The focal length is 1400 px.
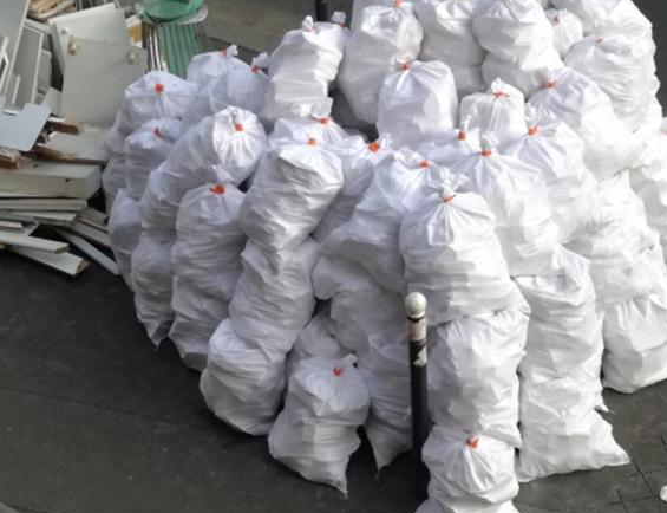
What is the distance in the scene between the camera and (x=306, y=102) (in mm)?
6102

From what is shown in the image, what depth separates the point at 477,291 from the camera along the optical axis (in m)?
5.24

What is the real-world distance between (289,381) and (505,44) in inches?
67.7

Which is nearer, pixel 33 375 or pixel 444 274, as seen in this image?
pixel 444 274

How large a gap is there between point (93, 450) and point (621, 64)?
2808 mm

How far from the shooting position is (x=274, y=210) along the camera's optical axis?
5512mm

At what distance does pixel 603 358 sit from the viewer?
6.08 m

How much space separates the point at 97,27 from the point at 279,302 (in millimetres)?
2506

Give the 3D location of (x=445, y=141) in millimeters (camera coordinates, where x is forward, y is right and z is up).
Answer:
(5813, 466, 480)

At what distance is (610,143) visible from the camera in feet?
19.3

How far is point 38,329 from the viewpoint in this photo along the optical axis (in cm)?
649

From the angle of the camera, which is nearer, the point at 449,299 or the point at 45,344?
the point at 449,299

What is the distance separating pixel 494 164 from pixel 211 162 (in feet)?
3.99

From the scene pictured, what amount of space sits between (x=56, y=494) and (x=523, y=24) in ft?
9.11

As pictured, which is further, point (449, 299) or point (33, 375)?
point (33, 375)

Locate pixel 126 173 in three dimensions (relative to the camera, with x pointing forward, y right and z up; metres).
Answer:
(6.60, -0.98, 0.40)

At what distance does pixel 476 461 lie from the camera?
527 centimetres

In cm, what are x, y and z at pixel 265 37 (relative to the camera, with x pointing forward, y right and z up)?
(859, -42, 136)

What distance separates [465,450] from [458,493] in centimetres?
17

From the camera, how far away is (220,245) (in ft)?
19.2

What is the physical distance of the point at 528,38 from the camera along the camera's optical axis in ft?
19.6
